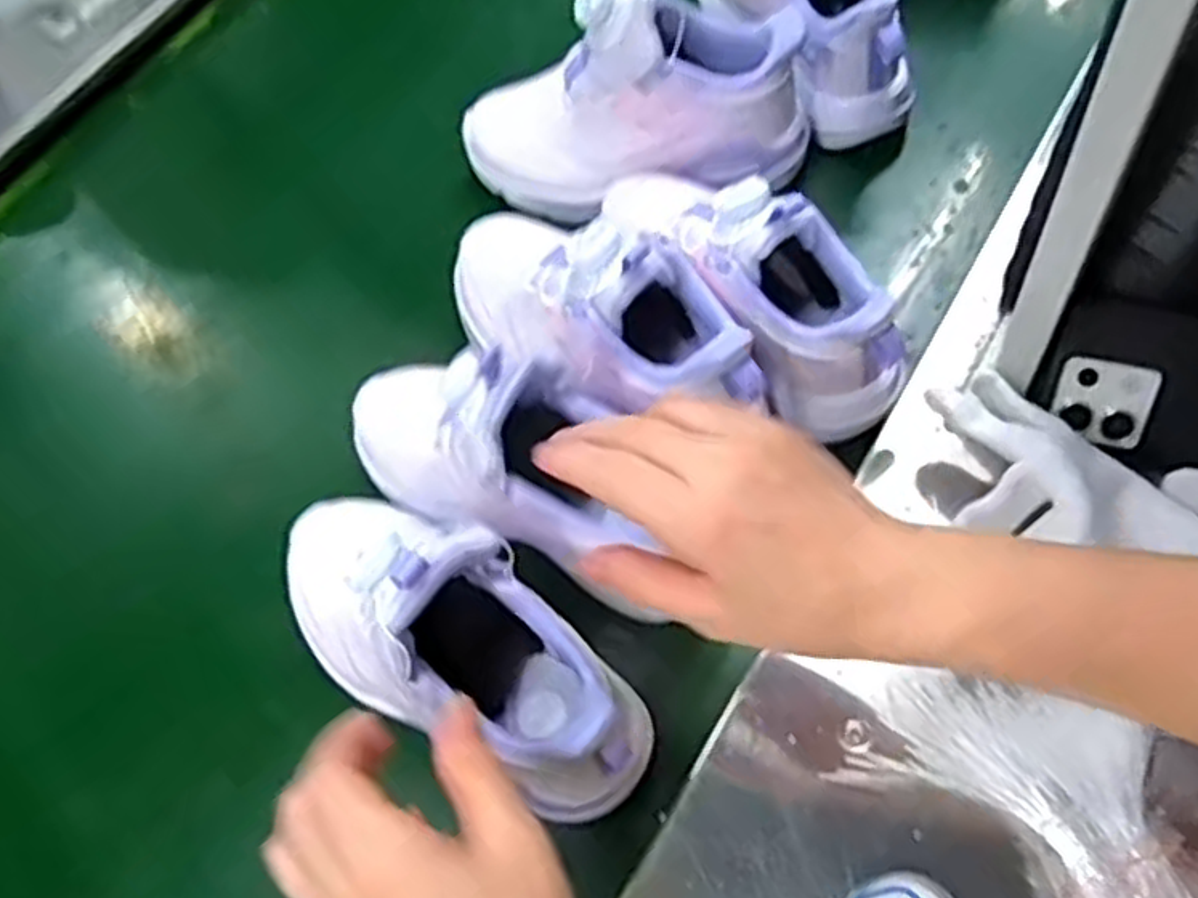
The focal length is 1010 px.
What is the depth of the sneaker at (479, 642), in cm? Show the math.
Opposite edges: (289, 532), (651, 762)
Actual span parallel to the image plane ~ 18.4 cm
Span in pixels = sqrt((651 - 289)**2 + (762 - 532)**2) = 429 px
Depth = focal length * actual span / span in pixels = 1010 * 18.4 / 429 = 43.3 cm
